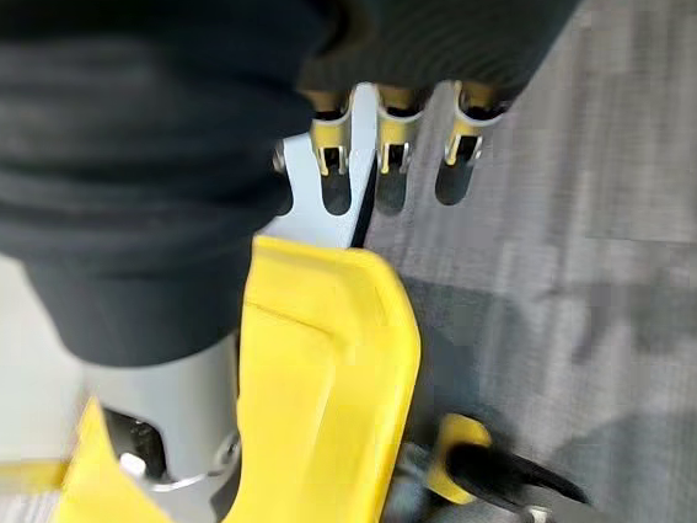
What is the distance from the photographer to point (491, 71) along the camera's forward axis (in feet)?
0.284

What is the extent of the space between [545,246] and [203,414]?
650mm

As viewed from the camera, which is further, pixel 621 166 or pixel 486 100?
pixel 621 166

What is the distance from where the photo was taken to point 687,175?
0.580 metres

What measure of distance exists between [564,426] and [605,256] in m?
0.247

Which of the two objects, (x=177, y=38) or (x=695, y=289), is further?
(x=695, y=289)

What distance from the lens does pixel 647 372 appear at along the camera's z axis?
51.9 cm

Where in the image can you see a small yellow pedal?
(455, 428)

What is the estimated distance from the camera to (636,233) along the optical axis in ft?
1.908

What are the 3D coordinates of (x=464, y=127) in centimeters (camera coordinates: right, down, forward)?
(4.1, -4.8, 14.5)

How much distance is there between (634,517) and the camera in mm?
471

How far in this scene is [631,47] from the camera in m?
0.681

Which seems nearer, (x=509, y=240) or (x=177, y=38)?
(x=177, y=38)

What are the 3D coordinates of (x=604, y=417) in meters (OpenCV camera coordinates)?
(0.332, 0.204, 0.520)

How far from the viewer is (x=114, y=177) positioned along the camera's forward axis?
47 millimetres

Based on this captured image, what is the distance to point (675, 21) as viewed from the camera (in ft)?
2.176

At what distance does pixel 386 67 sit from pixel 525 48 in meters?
0.027

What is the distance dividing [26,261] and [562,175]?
0.728 m
